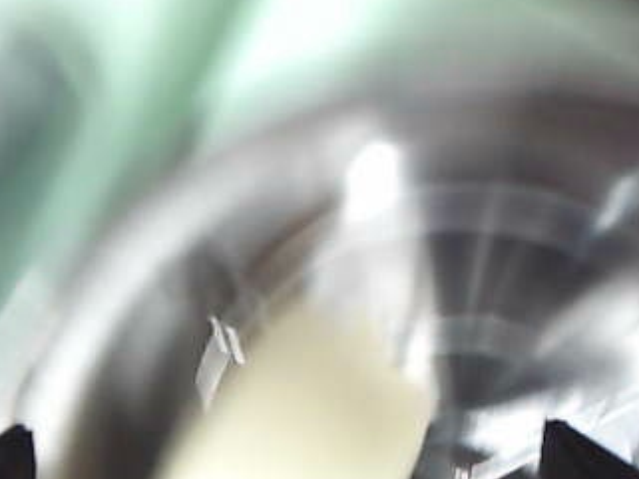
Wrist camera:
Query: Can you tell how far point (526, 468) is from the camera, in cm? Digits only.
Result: 19.2
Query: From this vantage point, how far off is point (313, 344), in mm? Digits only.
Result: 142
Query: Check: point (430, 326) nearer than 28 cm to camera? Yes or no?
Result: yes
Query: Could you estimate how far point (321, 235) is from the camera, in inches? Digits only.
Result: 6.4
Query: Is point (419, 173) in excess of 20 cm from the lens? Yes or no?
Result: no
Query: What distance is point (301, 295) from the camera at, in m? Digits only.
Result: 0.146
